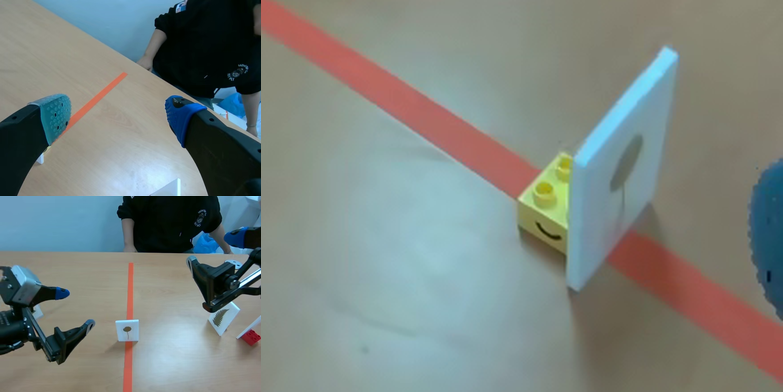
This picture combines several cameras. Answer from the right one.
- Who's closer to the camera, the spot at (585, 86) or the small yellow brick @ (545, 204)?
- the small yellow brick @ (545, 204)
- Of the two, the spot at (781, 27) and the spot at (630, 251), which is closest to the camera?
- the spot at (630, 251)
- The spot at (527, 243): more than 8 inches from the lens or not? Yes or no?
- yes
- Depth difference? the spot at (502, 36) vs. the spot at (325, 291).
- 3 inches
